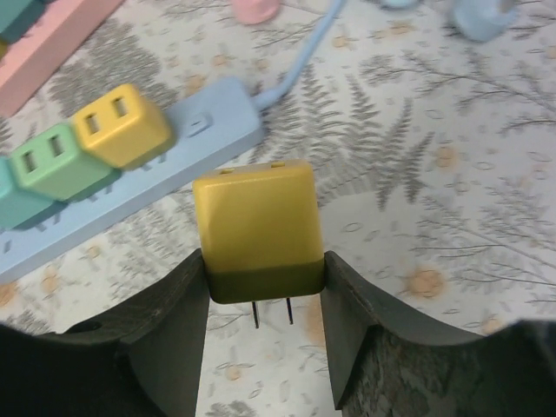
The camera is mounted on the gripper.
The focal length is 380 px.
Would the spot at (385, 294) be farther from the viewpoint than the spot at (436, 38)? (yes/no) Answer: no
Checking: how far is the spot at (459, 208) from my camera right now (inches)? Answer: 9.3 inches
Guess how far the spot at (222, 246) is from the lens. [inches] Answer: 4.9 inches
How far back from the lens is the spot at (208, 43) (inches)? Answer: 11.1 inches
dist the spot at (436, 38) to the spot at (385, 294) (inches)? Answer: 8.8 inches
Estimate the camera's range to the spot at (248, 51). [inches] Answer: 10.9 inches
